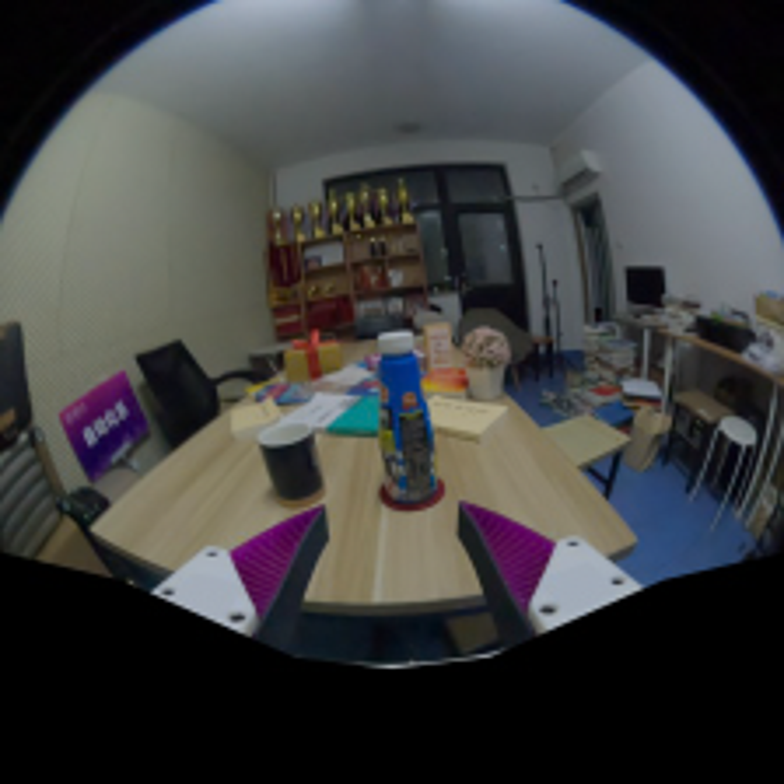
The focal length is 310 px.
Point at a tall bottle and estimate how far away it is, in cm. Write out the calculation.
Location: (407, 414)
Edges: (378, 418), (427, 415)
Size in the image = √((427 - 378)² + (418 - 415)²) = 49 px
True size ≈ 5.6 cm
Depth = focal length · true size / size in the image = 310 · 5.6 / 49 = 35.4 cm
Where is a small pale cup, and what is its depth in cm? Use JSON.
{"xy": [246, 407], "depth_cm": 81.5}
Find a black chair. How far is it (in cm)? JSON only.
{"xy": [176, 386], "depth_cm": 143.8}
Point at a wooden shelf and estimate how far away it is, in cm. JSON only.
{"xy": [358, 253], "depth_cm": 327.2}
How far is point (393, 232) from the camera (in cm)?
318.7
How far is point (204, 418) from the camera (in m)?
1.579
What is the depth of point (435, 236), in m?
3.327
